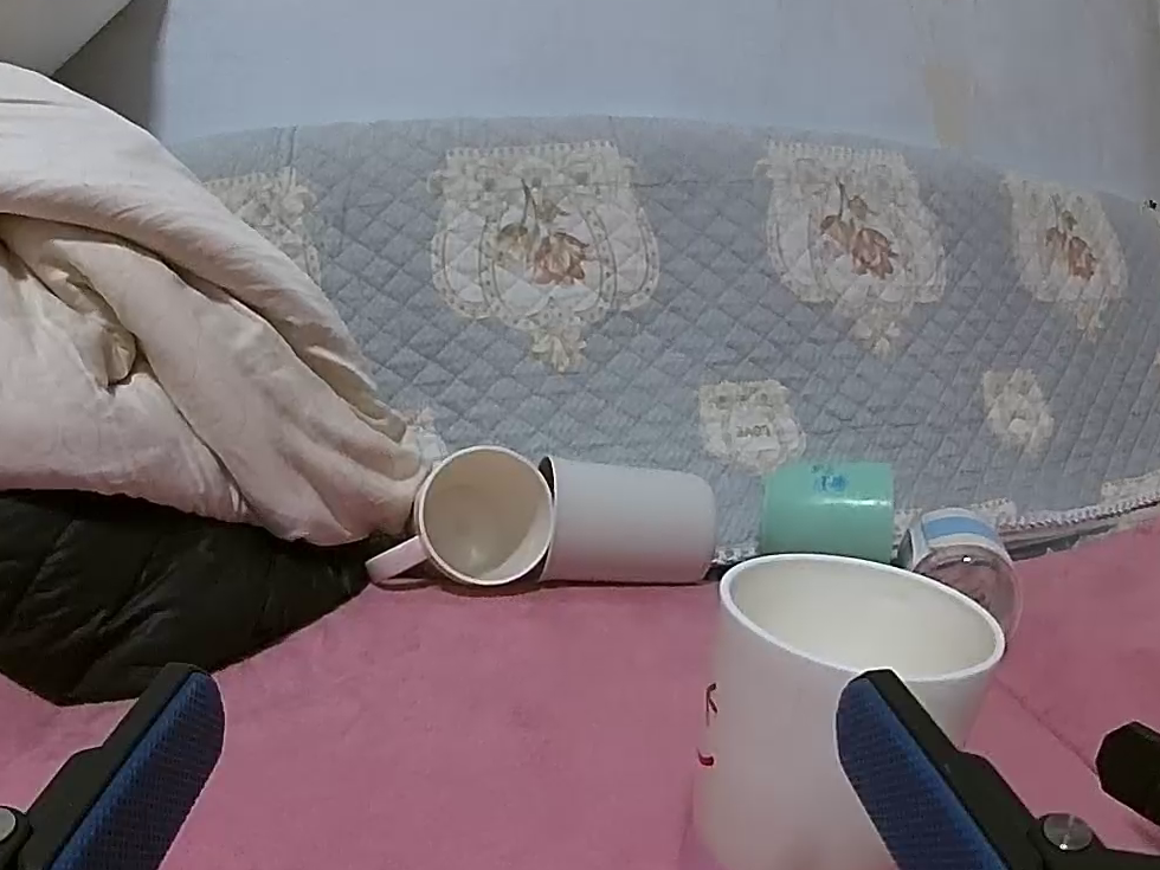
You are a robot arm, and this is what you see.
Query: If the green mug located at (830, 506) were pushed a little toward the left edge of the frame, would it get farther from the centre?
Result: No
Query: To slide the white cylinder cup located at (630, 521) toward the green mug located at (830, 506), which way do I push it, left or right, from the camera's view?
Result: Right
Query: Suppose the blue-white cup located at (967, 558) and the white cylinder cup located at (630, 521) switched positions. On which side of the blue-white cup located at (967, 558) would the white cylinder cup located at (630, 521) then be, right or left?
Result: Right
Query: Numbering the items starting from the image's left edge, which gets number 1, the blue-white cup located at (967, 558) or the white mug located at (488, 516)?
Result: The white mug
